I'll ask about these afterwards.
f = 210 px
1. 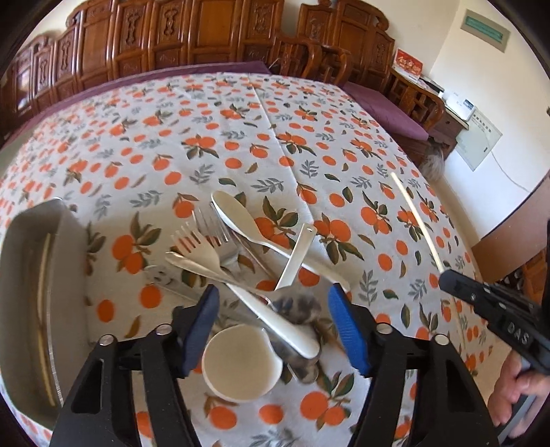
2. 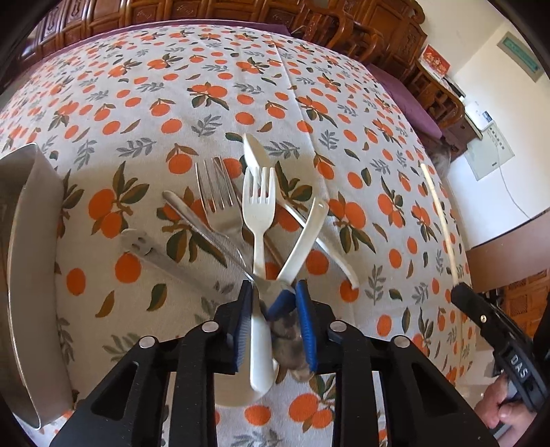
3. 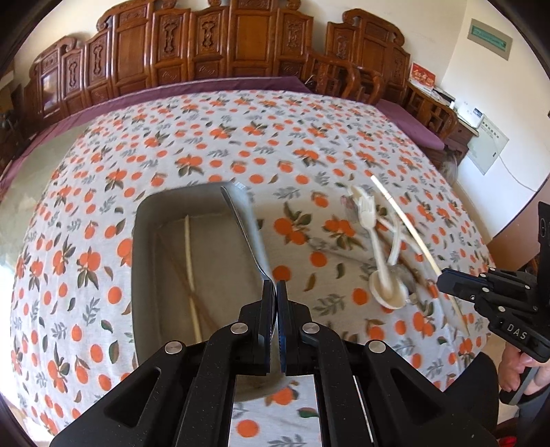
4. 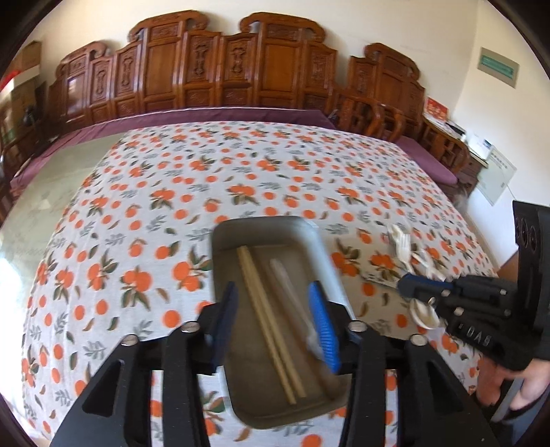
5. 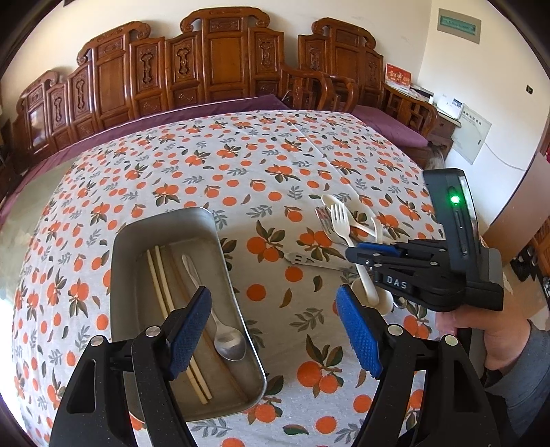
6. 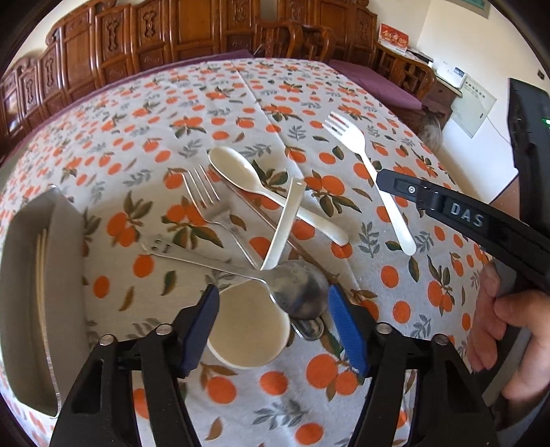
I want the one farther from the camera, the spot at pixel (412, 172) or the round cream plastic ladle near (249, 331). The spot at pixel (412, 172).
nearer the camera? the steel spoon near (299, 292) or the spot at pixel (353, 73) The steel spoon near (299, 292).
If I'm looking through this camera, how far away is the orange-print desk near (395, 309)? About 155 mm.
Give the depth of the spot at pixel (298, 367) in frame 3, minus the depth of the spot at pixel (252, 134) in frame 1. -225 mm.
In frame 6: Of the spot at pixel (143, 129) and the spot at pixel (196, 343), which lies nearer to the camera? The spot at pixel (196, 343).
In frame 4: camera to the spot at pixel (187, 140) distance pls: About 467 mm.
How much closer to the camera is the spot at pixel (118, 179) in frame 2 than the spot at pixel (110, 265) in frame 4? 89 mm.
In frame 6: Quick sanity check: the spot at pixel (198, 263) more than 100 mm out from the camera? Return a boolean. True
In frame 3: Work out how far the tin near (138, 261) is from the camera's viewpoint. About 169 mm.
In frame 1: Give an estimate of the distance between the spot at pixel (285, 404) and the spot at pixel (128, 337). About 139 mm.
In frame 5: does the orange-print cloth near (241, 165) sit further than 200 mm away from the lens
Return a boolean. True
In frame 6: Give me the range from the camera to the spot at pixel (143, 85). About 343 mm.
